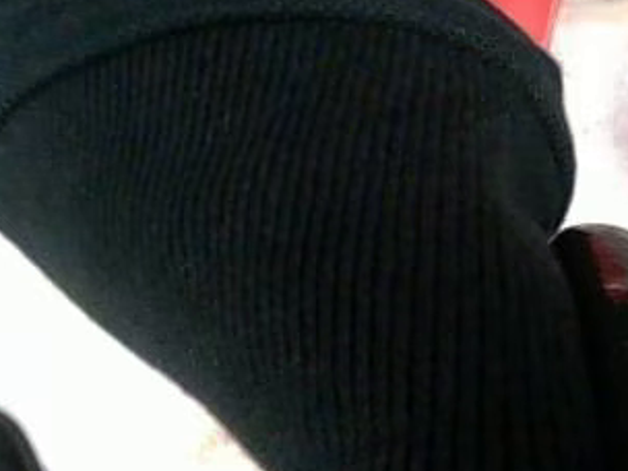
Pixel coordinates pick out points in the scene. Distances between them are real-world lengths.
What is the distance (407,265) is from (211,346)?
20 millimetres

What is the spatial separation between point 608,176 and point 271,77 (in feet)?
1.961

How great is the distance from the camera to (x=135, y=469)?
0.652 metres

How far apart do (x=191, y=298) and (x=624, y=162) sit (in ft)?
2.009

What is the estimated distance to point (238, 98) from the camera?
8.1 cm

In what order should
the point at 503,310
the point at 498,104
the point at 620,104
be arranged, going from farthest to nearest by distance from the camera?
the point at 620,104 → the point at 498,104 → the point at 503,310

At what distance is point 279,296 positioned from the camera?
0.222 ft

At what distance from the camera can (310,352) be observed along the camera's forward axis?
64 mm

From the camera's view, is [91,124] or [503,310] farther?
[91,124]

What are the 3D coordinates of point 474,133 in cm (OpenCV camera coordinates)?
(1.5, -0.9, 7.7)

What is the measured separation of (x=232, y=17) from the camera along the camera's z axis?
0.282ft

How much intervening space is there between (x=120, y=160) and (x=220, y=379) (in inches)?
1.03

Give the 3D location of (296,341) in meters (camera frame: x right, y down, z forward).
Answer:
(-0.001, 0.008, 0.065)

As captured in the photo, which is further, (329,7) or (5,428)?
(5,428)

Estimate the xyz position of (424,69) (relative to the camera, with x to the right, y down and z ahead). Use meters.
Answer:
(0.011, -0.016, 0.080)

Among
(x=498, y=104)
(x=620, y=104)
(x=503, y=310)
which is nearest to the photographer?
(x=503, y=310)

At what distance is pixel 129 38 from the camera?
0.295 ft

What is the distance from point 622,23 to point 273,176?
63.7 cm

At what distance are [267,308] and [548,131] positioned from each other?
0.132 ft

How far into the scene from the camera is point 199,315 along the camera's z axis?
75 mm

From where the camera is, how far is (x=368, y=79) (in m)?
0.079

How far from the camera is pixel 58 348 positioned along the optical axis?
66.5 centimetres

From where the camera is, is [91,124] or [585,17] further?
[585,17]
